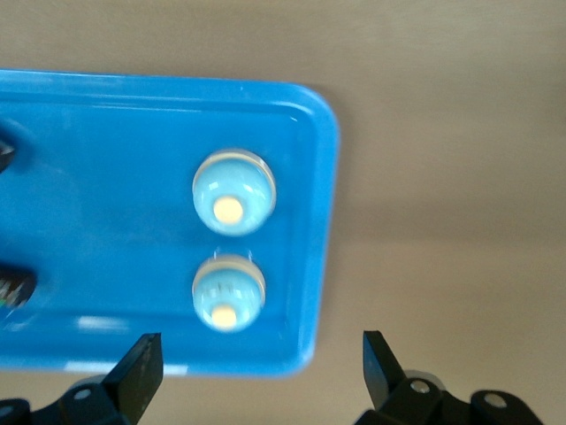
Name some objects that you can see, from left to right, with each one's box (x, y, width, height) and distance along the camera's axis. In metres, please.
1. blue plastic tray: [0, 70, 339, 305], 0.277 m
2. black plastic object: [0, 264, 37, 44], 0.287 m
3. black plastic object: [0, 140, 16, 33], 0.252 m

